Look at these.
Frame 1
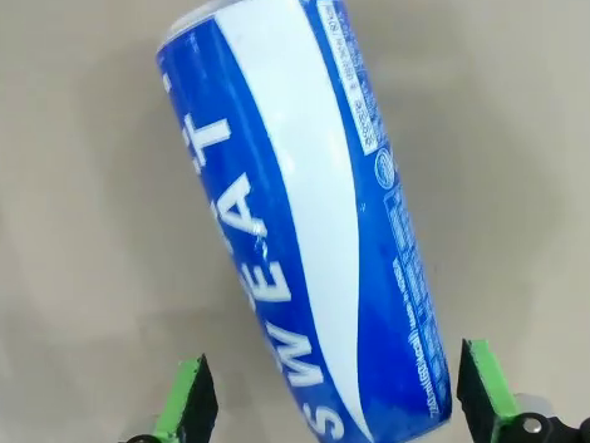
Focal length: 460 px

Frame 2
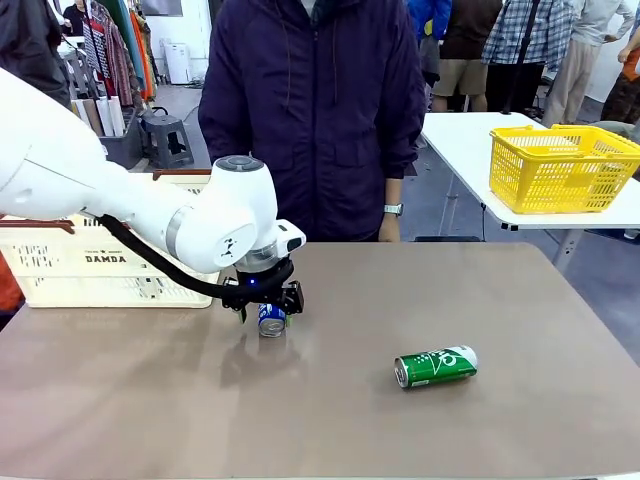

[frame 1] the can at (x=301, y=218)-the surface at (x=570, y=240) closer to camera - the can at (x=301, y=218)
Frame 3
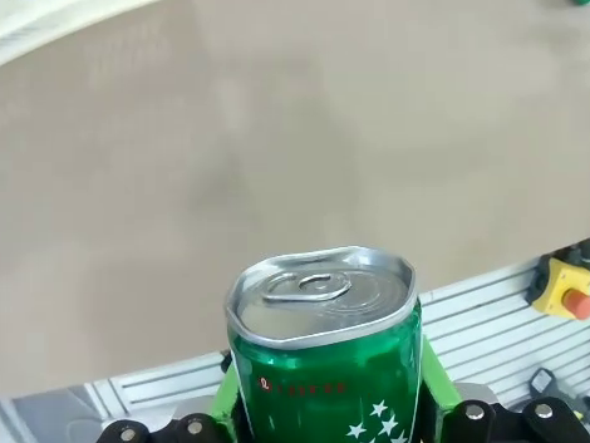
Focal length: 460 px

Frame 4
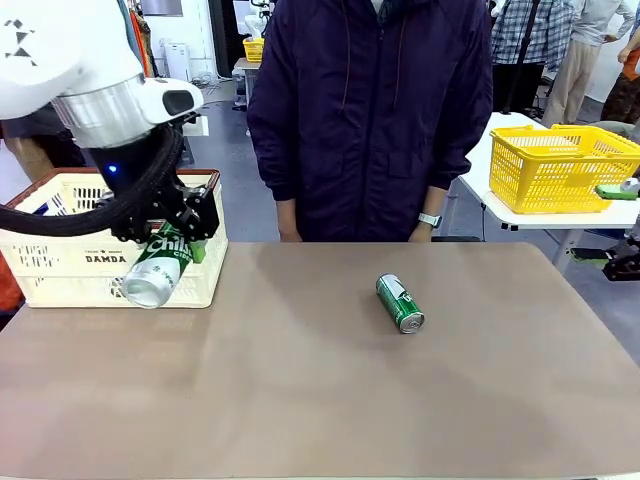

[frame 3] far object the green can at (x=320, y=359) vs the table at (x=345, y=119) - the table
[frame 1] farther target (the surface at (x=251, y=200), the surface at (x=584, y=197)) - the surface at (x=584, y=197)
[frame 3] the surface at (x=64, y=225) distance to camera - 40.4 cm
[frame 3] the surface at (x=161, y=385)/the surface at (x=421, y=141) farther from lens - the surface at (x=161, y=385)
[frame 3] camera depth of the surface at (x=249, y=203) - 41.7 cm
